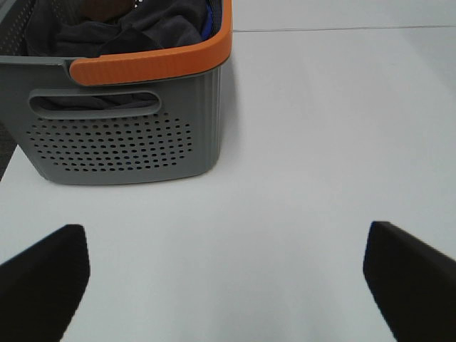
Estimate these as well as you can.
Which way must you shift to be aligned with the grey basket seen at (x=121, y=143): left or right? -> Pretty sure it's left.
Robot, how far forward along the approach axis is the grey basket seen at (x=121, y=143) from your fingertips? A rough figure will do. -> The grey basket seen at (x=121, y=143): 0.26 m.
